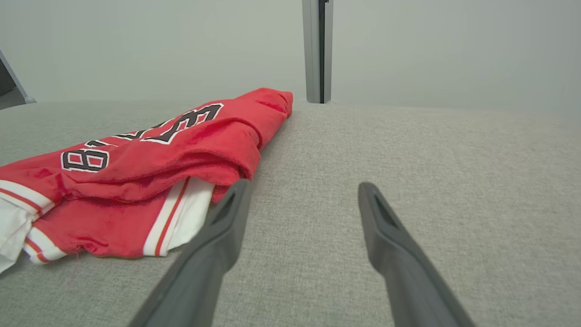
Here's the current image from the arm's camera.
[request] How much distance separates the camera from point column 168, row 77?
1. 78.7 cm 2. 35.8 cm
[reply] 1.
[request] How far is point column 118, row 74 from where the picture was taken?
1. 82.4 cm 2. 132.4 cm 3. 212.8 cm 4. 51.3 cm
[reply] 1.
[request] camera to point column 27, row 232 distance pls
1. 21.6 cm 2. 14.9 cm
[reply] 1.
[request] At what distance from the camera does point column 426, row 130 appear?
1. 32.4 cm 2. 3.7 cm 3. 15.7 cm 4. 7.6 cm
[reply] 1.
